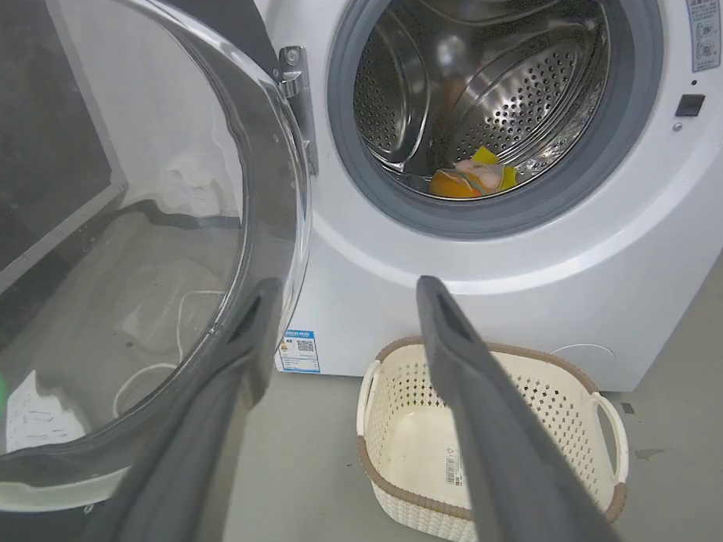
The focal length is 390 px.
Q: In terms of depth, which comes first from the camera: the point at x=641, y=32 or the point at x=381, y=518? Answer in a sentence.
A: That's the point at x=641, y=32.
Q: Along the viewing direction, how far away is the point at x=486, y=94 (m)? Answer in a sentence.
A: I'd say 0.730 meters.
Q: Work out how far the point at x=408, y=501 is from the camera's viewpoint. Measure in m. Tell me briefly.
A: Approximately 0.405 meters.
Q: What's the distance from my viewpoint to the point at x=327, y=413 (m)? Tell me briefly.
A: Looks like 0.658 meters.
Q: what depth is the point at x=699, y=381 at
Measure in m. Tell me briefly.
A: Roughly 0.668 meters.
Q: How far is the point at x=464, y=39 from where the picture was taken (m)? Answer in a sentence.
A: The depth is 0.686 meters.
